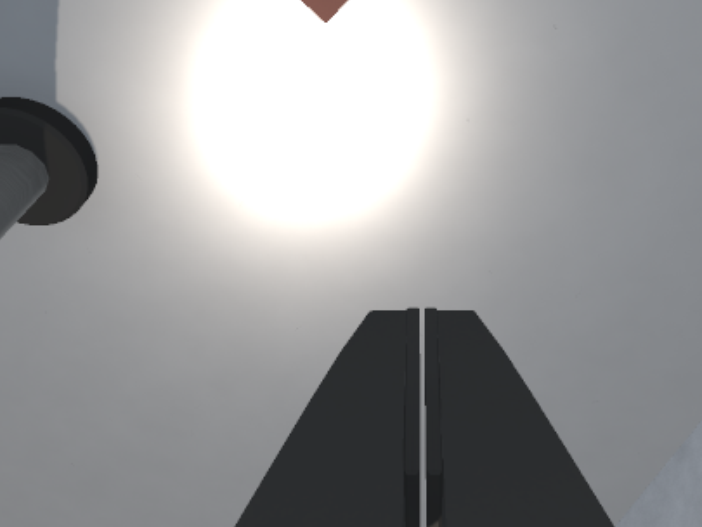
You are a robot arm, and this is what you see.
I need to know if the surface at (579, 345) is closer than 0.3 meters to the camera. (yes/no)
no
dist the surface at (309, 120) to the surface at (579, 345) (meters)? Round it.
roughly 0.29 meters
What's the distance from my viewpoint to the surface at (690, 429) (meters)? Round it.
The surface at (690, 429) sits about 0.59 meters away.
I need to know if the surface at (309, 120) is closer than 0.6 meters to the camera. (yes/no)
yes
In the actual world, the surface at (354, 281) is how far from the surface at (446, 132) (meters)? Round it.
That's roughly 0.14 meters.
